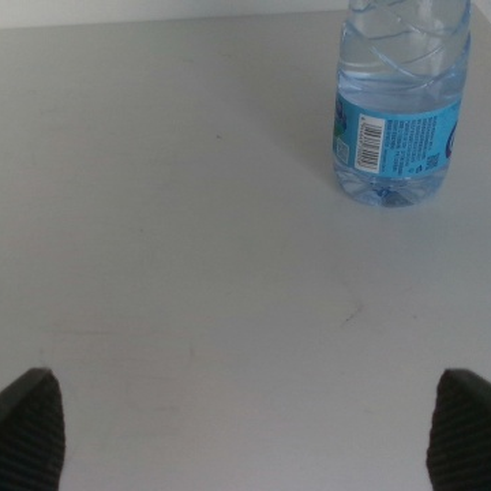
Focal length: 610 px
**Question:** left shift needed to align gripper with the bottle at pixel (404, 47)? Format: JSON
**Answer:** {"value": false}

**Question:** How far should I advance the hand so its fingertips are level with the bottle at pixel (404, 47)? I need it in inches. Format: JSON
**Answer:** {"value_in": 8.4}

